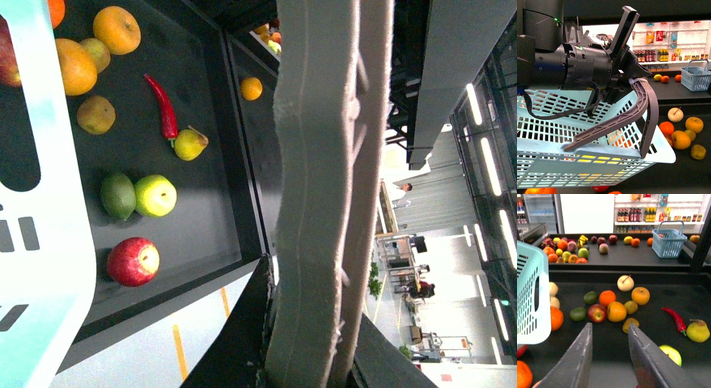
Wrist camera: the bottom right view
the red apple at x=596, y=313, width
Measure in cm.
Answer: 7.8 centimeters
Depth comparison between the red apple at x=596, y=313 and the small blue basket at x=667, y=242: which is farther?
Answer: The small blue basket
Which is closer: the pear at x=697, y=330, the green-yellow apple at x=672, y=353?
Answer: The green-yellow apple
